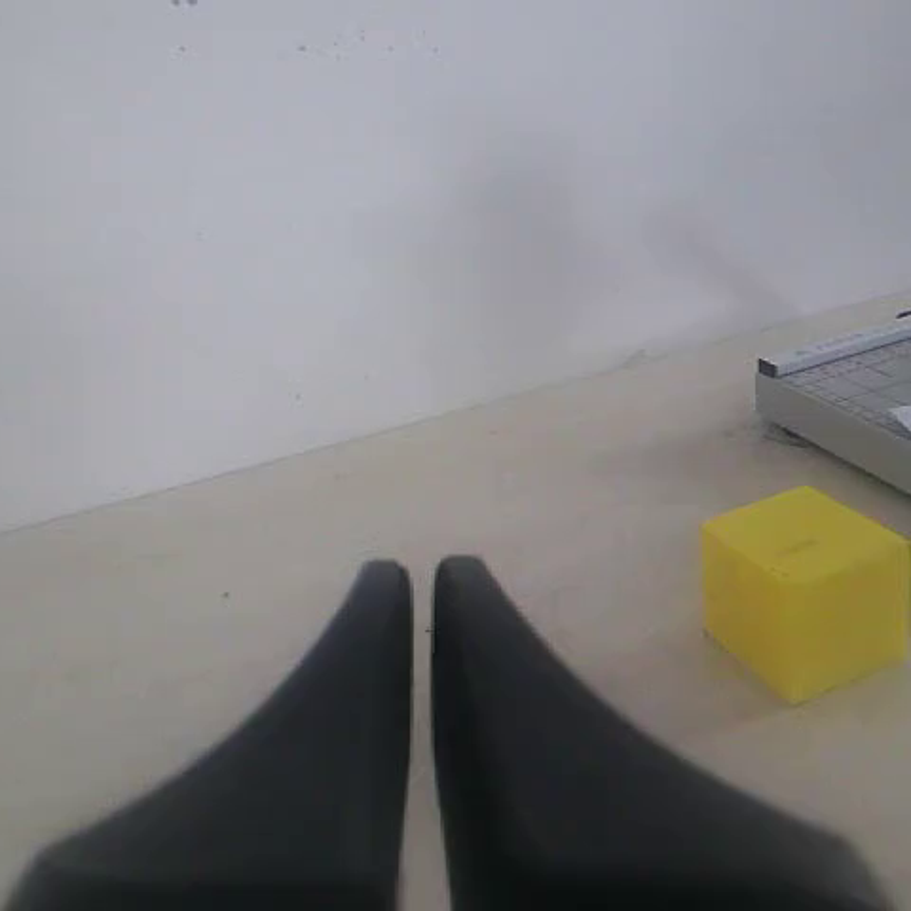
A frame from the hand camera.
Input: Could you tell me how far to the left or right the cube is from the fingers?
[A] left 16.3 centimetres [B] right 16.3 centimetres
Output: [B]
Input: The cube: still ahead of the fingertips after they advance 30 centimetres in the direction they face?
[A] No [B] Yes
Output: [A]
